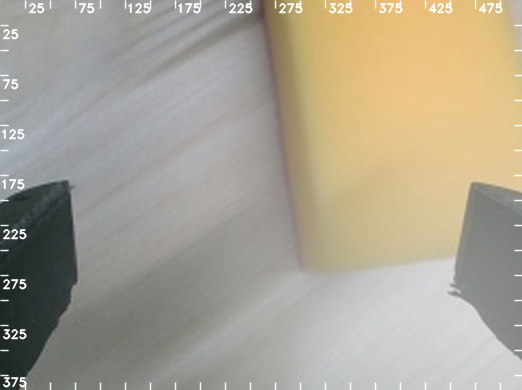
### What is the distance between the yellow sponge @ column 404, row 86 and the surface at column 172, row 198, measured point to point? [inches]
The vector from the yellow sponge @ column 404, row 86 to the surface at column 172, row 198 has a length of 3.0 inches.

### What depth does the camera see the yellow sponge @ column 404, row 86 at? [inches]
The z-distance from the camera to the yellow sponge @ column 404, row 86 is 5.3 inches.

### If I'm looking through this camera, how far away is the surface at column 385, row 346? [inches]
The distance between the lens and the surface at column 385, row 346 is 6.0 inches.

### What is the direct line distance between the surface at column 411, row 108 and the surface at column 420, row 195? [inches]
The segment joining the surface at column 411, row 108 and the surface at column 420, row 195 has a length of 1.0 inches.

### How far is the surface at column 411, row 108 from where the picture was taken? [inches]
The distance from the camera to the surface at column 411, row 108 is 5.3 inches.

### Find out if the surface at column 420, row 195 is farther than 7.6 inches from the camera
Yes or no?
No.

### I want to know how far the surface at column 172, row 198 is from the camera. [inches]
From where the picture was taken, the surface at column 172, row 198 is about 5.8 inches away.

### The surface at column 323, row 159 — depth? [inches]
The surface at column 323, row 159 sits 5.1 inches from the camera.

